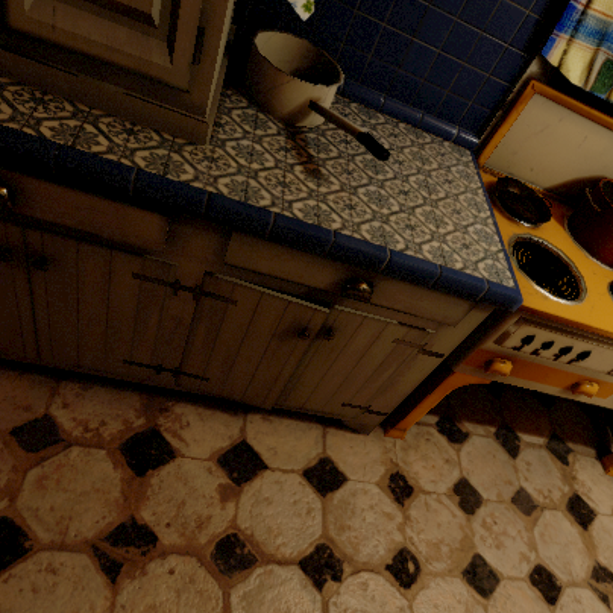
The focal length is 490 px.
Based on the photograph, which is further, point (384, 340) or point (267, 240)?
point (384, 340)

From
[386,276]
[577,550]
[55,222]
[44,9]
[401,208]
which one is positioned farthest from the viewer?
[577,550]

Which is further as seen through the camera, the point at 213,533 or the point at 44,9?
the point at 213,533

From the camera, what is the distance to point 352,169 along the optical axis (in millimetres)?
1221

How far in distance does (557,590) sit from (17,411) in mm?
1831

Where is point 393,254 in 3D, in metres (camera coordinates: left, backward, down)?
(-0.19, -1.06, -0.11)

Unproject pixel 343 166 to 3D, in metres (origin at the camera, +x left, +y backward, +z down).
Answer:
(-0.09, -1.21, -0.33)

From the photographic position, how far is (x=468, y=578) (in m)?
1.48

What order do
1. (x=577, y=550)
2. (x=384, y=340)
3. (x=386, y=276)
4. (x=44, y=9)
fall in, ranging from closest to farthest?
(x=44, y=9) < (x=386, y=276) < (x=384, y=340) < (x=577, y=550)

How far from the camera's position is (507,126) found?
148 cm

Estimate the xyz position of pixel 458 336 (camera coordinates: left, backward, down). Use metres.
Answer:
(-0.42, -1.29, 0.08)

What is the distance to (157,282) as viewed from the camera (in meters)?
1.15

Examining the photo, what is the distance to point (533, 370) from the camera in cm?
144

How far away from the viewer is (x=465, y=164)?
1.48m

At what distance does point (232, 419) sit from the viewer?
158cm

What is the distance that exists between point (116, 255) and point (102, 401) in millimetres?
583

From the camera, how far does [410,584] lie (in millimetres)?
1405

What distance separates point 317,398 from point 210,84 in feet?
2.99

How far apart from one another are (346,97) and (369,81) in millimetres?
77

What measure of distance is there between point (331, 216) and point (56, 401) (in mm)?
975

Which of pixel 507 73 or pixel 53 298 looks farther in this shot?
pixel 507 73

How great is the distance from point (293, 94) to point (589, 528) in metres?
1.88

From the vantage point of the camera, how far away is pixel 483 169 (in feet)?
5.21
